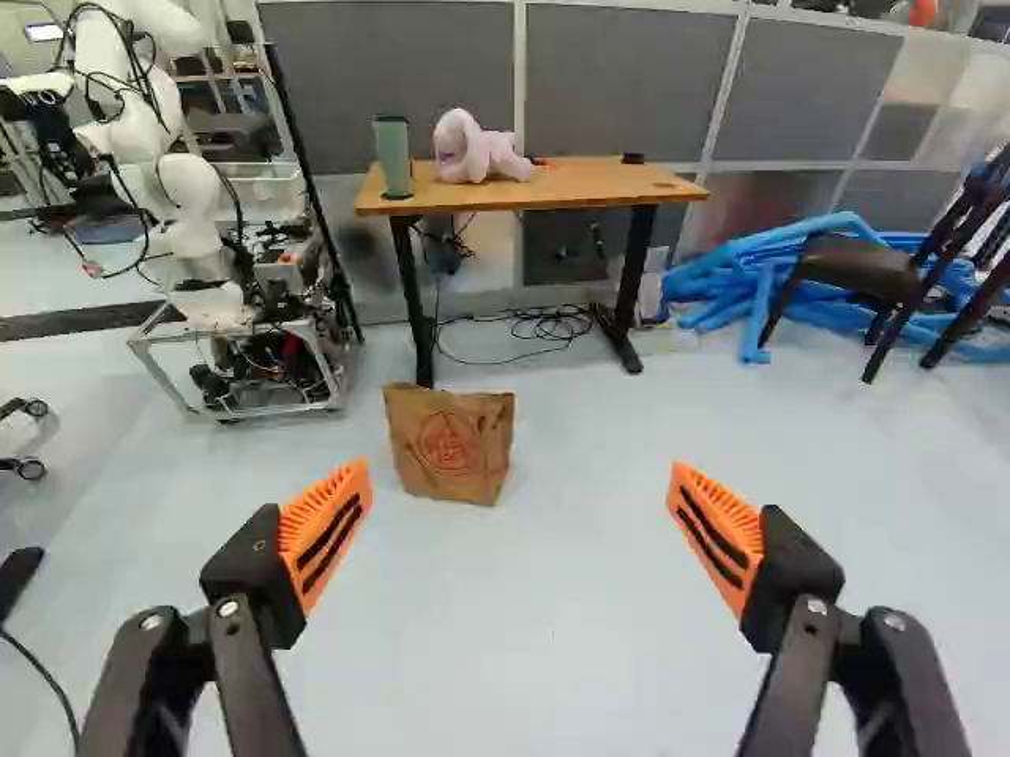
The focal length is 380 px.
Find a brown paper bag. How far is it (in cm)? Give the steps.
Position in the image: (448, 443)
Edges: (389, 440), (511, 449)
Apparent size = √((511 - 389)² + (449 - 440)²) = 122 px
Actual size ≈ 34.6 cm
Depth = focal length · actual size / apparent size = 380 · 34.6 / 122 = 107.8 cm
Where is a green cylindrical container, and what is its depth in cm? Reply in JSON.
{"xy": [392, 153], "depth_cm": 102.8}
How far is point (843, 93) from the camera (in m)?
1.555
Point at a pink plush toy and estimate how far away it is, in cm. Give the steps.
Position in the image: (478, 150)
Edges: (433, 145), (515, 145)
Apparent size = 515 - 433 = 82 px
Actual size ≈ 25.4 cm
Depth = focal length · actual size / apparent size = 380 · 25.4 / 82 = 117.7 cm
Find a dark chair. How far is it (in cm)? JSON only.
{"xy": [862, 272], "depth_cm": 139.6}
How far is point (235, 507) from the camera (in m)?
1.082
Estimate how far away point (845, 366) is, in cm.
166.1
